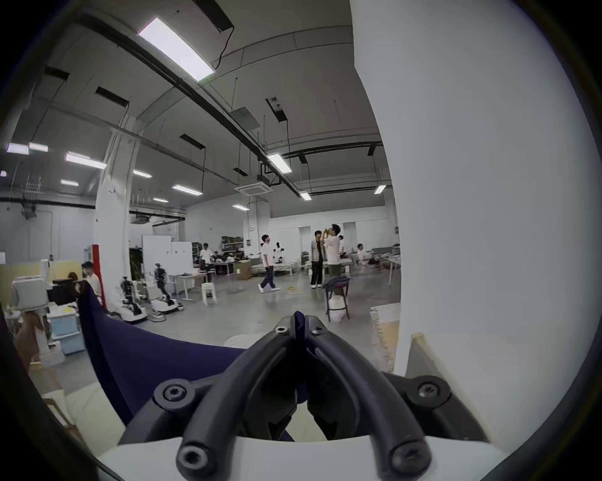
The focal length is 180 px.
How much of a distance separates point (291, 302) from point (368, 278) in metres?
2.939

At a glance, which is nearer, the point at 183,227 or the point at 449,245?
the point at 449,245

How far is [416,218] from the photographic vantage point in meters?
0.824

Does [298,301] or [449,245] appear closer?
[449,245]

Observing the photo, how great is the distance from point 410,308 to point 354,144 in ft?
14.241

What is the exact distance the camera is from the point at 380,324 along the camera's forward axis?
2.445 m

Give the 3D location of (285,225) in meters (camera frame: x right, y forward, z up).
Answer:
(-0.730, 8.415, 0.707)

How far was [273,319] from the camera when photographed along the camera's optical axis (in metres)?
3.193

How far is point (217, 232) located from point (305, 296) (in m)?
6.723

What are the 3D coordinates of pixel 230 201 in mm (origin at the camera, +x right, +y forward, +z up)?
(-3877, 9173, 2180)

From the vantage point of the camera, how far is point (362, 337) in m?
2.187

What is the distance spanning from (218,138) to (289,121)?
105.11 inches

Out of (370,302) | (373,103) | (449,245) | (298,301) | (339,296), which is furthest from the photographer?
(298,301)

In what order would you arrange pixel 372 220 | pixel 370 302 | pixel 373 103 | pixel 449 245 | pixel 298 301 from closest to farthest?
pixel 449 245
pixel 373 103
pixel 370 302
pixel 298 301
pixel 372 220

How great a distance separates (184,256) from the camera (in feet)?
17.417

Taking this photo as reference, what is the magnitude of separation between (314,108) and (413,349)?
19.840ft

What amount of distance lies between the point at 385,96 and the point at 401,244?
1.014 m

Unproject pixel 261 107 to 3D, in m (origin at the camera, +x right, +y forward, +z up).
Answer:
(-1.165, 4.258, 3.973)

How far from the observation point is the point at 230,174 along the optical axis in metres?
8.482

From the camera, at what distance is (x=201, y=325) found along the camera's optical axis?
110.19 inches

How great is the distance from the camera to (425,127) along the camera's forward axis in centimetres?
52.2

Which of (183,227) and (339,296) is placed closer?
(339,296)

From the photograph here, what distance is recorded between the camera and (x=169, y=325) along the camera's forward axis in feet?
8.576
